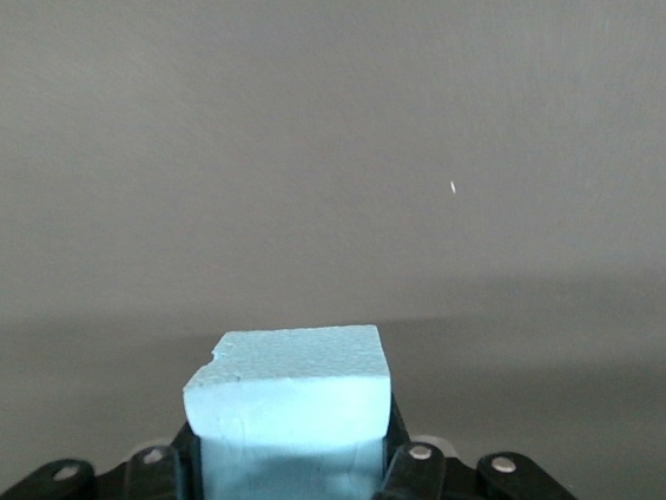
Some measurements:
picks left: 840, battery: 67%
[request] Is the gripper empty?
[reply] No, it's holding something.
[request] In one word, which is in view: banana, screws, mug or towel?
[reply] Screws
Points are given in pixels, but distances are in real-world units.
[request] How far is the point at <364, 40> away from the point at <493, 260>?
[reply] I get 5.5 inches.
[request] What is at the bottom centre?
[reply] It's a light blue block that looks like foam, held in a black gripper.
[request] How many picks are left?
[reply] There are 840 picks left.
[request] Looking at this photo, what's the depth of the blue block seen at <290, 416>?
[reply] Estimated at 4.8 inches.
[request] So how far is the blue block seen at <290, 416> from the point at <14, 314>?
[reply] About 9.0 inches, straight-line.
